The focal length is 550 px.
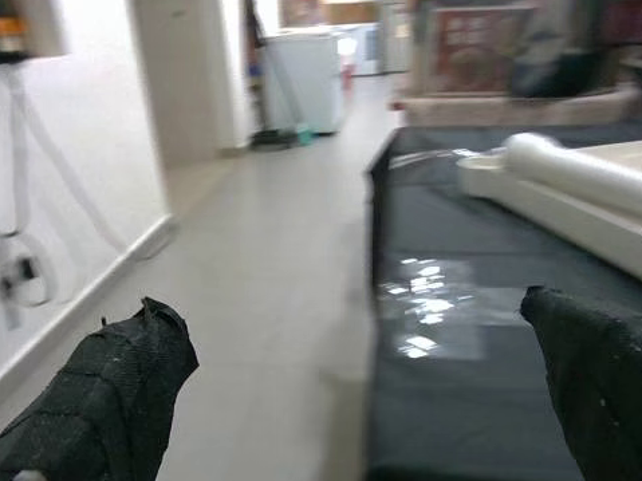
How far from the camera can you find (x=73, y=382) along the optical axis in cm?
7.2

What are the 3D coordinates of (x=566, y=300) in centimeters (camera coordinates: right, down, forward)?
(4.1, 1.0, 9.2)

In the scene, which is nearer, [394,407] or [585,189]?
[394,407]

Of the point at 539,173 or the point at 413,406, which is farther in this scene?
the point at 539,173

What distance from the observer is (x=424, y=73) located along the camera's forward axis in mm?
1331

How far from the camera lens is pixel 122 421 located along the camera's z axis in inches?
2.90

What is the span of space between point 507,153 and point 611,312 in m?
0.57

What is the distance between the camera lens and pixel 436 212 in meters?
0.59

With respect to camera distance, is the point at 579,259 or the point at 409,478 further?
the point at 579,259

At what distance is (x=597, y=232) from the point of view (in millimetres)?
486

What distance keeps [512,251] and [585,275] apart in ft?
0.23

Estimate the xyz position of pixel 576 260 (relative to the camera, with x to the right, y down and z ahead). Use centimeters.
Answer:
(22.5, 1.8, 47.9)

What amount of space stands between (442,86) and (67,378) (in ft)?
4.46

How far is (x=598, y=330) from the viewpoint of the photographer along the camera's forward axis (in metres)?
0.08

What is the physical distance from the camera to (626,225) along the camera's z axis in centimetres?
45.3

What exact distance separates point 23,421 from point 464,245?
18.85 inches

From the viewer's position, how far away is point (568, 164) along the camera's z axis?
1.780ft
